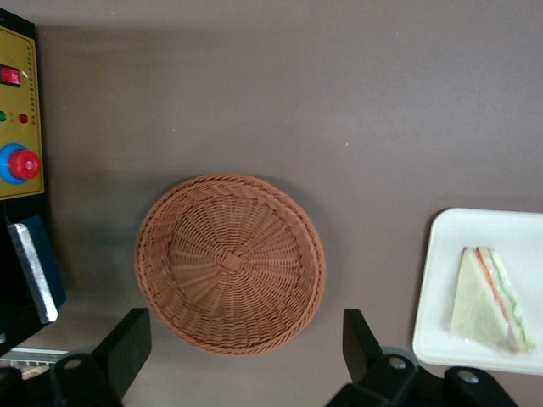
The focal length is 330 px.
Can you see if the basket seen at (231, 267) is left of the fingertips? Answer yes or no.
Yes.
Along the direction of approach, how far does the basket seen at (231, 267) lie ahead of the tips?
Around 35.9 cm forward.
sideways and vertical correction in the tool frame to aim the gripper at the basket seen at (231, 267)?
Move 5.5 cm left and 10.5 cm down.
